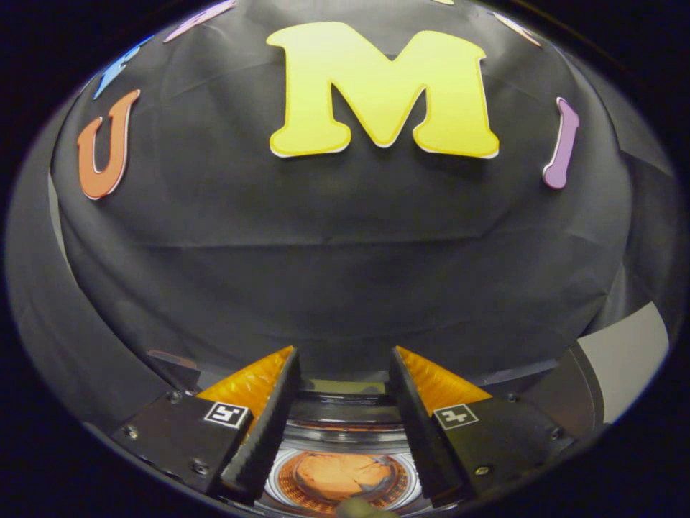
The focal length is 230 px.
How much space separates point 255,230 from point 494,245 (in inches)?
19.45

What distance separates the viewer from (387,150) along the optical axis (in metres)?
0.31

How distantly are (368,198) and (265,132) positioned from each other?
0.21 metres

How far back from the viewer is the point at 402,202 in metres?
0.37

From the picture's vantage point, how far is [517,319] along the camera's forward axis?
0.60 meters

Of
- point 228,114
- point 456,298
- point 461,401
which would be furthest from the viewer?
point 456,298

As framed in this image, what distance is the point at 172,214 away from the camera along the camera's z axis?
0.36 meters

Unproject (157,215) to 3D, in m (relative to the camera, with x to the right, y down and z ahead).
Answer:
(-0.396, -0.106, 0.356)

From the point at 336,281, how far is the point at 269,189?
241mm

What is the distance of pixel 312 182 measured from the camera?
1.124 feet

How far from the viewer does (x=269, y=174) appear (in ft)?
1.09

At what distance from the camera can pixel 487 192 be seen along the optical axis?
0.36 meters

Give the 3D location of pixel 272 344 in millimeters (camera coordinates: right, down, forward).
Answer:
(-216, 288, 614)

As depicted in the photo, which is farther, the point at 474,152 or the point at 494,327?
the point at 494,327

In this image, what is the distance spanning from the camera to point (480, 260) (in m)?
0.46

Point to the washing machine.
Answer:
(343, 438)

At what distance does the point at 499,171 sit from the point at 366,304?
0.43 m

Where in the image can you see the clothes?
(340, 476)

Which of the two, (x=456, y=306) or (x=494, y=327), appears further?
(x=494, y=327)
